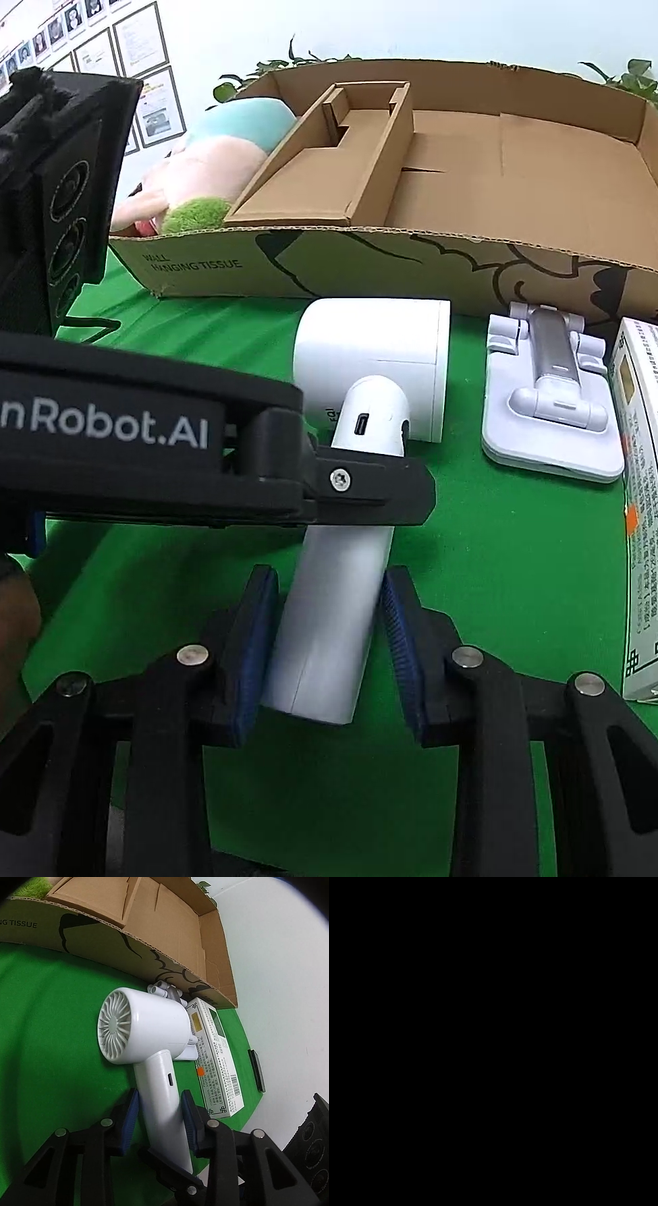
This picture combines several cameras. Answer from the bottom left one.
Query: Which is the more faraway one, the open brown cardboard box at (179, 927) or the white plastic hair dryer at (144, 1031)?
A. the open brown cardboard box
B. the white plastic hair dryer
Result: A.
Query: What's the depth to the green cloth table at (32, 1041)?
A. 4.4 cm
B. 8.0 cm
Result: B.
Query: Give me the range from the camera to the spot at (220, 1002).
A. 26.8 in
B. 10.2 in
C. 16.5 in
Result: B.
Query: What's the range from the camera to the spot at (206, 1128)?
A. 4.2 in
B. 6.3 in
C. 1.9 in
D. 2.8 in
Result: D.
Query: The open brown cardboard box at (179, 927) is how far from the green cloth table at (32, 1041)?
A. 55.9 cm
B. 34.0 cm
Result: B.
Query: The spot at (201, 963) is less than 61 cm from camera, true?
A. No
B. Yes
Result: B.
